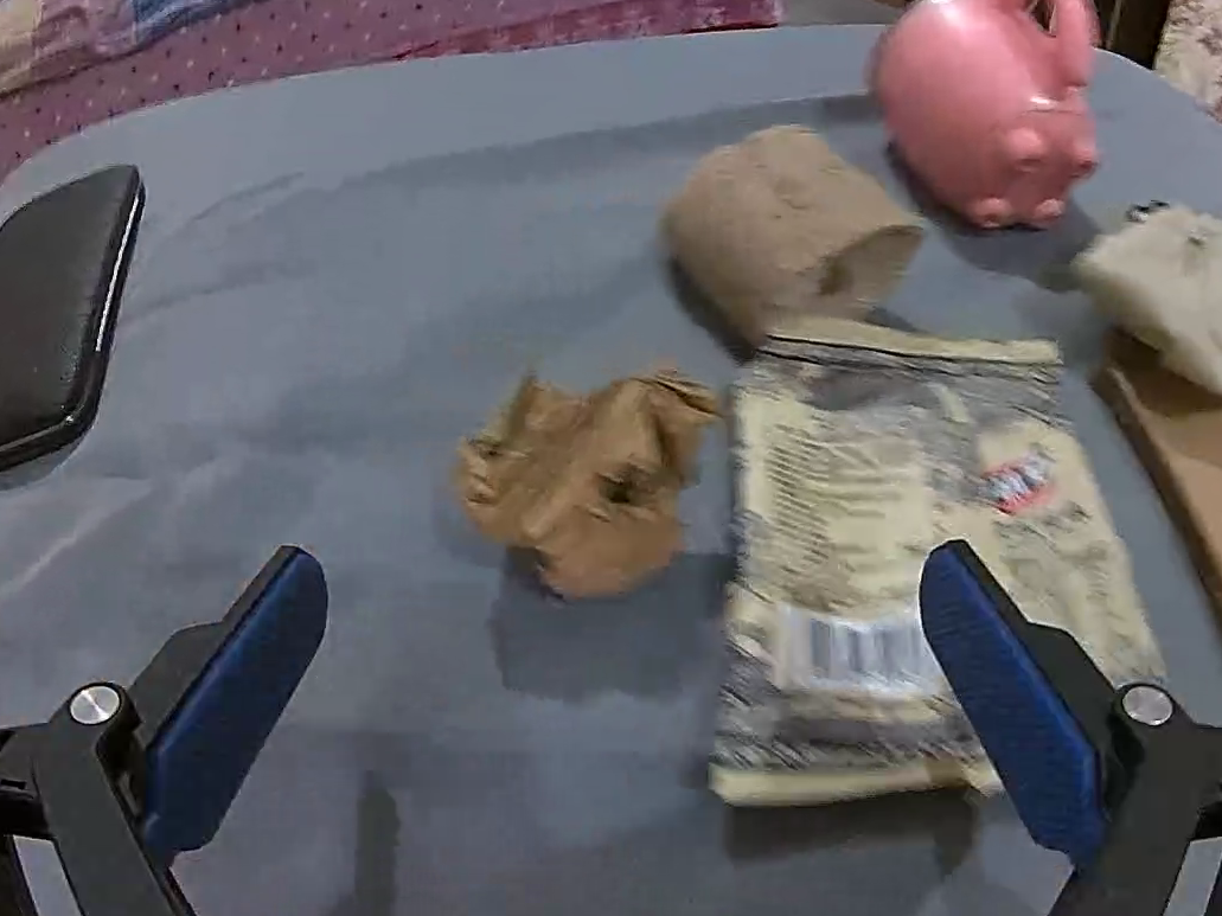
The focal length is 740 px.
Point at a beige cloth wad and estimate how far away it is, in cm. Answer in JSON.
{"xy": [1195, 298], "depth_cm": 16.1}
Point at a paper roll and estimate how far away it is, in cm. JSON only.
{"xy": [789, 238], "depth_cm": 18.4}
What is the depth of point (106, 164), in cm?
28.7
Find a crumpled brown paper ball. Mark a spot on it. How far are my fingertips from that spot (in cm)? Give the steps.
Where the fingertips would meet: at (617, 540), depth: about 13.1 cm
Crumpled brown paper ball: at (577, 485), depth: about 13.2 cm
Ahead = object depth - fingertip depth = 13.2 - 13.1 = 0.1 cm
Right of the fingertips: about -0.7 cm
Down from the fingertips: about -1.0 cm
Total distance = sqrt(ahead^2 + right^2 + down^2) = sqrt(0.1^2 + (-0.7)^2 + (-1.0)^2) = 1.2 cm
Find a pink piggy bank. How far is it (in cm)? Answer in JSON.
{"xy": [997, 115], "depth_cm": 21.3}
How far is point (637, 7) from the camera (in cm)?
107.4
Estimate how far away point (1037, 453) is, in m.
0.161
